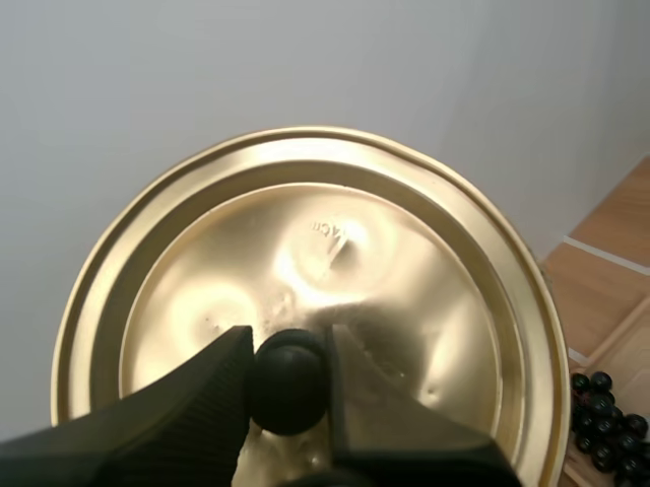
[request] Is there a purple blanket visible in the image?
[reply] No, there is no purple blanket visible in the image.
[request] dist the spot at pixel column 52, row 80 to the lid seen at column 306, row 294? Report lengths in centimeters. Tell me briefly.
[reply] They're about 21.6 cm apart.
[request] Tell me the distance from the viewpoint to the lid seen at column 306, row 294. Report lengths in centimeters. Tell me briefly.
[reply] The lid seen at column 306, row 294 sits about 13.9 cm away.
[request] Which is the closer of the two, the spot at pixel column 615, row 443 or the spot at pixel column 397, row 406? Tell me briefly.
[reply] The spot at pixel column 397, row 406 is closer.
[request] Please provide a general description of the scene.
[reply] A round, shiny gold metal object with a raised rim fills much of the view, with dark gripper fingers and a dark rounded knob in front of it. The surface behind it is plain and pale grey. At the right, a cluster of small dark spheres lies near a wood-toned area crossed by light lines.
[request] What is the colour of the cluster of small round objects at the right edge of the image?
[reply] Black or very dark.
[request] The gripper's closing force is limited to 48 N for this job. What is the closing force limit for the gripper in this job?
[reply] The gripper's closing force limit is 48 N.
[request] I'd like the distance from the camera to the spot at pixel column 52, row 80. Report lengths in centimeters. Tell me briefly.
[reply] Around 23.2 cm.
